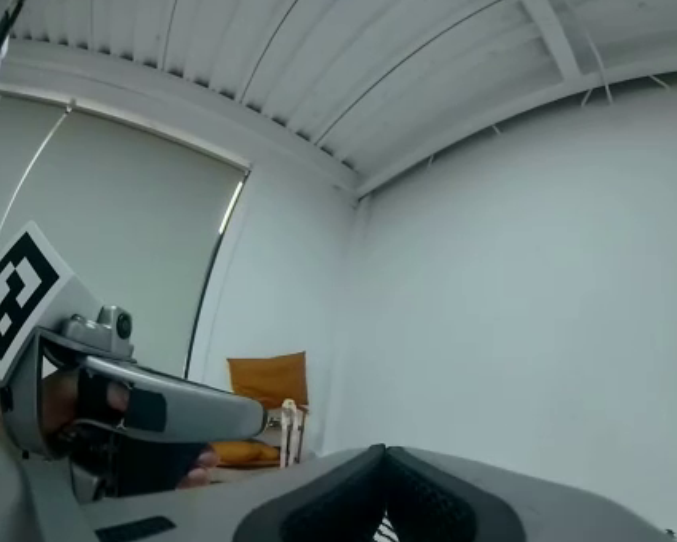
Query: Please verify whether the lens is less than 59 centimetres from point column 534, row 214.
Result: no
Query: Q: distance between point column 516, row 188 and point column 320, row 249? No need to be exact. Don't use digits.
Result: one hundred fifty-two centimetres
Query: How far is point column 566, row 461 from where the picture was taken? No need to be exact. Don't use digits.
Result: forty-six centimetres
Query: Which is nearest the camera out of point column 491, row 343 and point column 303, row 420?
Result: point column 491, row 343
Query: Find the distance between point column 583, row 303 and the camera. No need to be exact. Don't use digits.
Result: sixty-six centimetres
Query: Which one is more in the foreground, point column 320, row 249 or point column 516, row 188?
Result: point column 516, row 188
